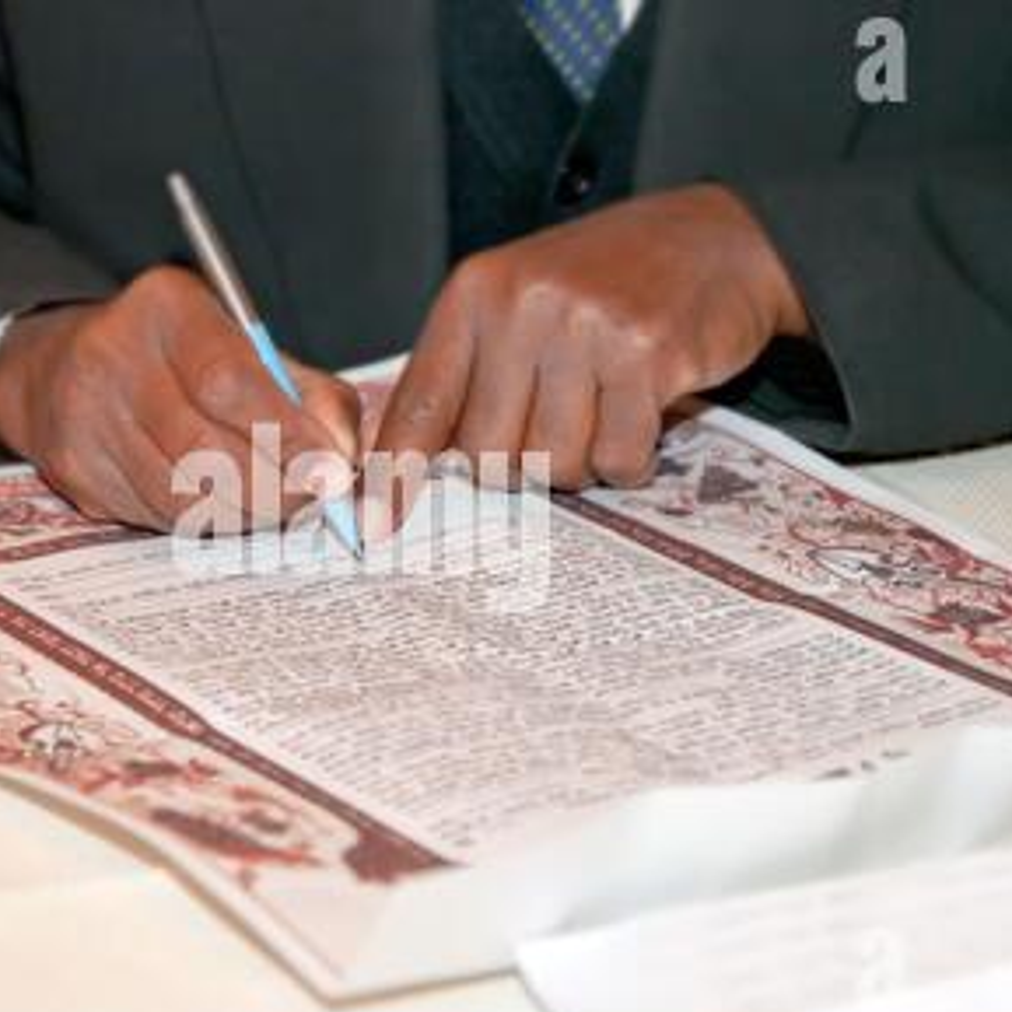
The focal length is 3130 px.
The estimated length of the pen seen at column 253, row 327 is 12.9 centimetres.
